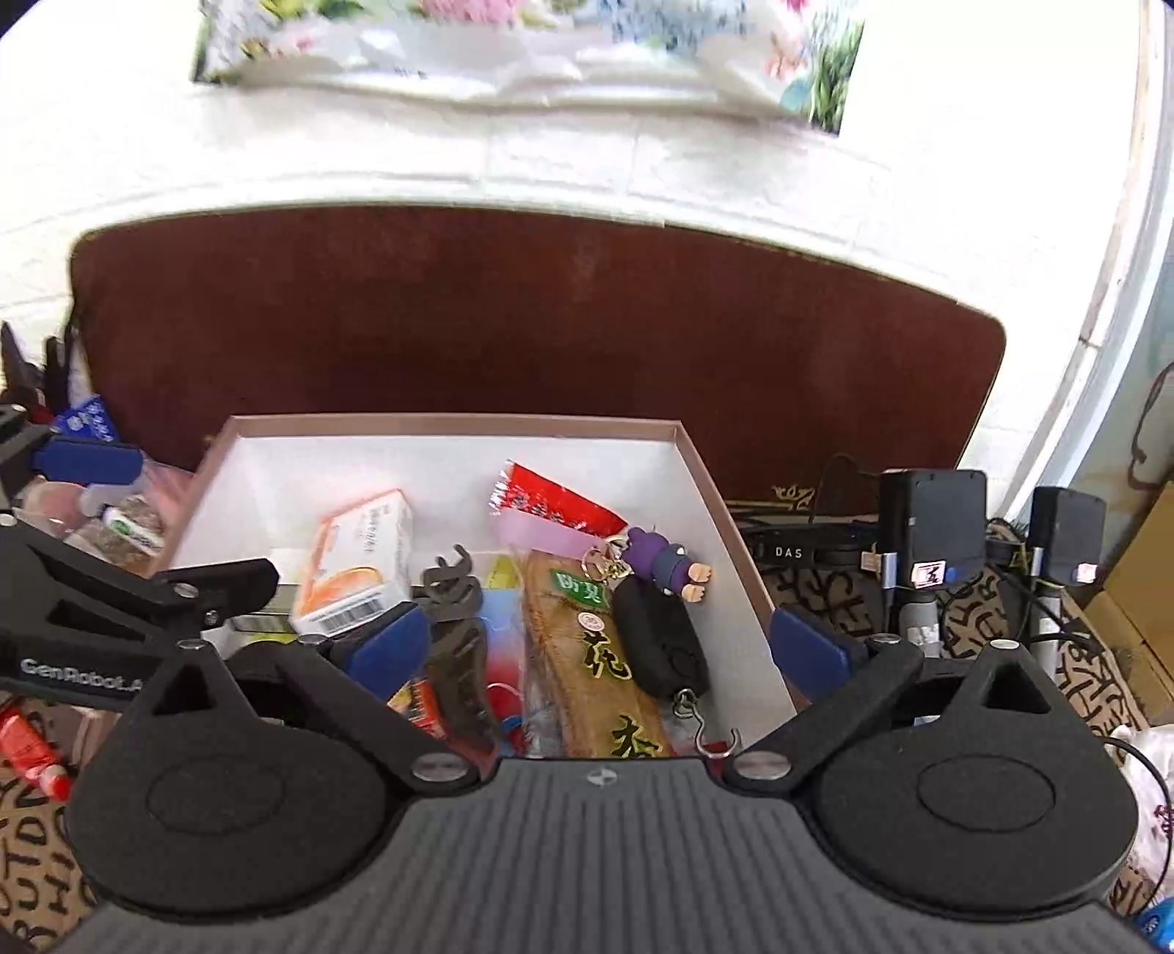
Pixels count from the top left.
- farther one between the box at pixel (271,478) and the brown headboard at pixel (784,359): the brown headboard
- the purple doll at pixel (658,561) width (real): 1.0 in
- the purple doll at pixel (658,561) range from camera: 12.6 in
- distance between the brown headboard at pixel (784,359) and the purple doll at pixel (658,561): 7.7 in
